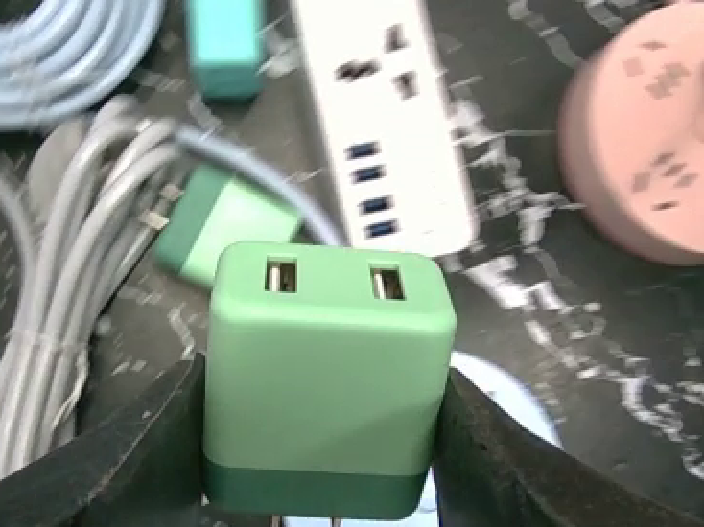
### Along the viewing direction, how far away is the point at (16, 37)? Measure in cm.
27 cm

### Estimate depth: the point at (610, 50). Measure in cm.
31 cm

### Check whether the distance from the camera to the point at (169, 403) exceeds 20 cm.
no

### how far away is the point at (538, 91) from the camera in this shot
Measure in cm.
34 cm

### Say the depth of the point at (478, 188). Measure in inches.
13 in

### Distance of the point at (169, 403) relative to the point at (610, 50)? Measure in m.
0.26 m

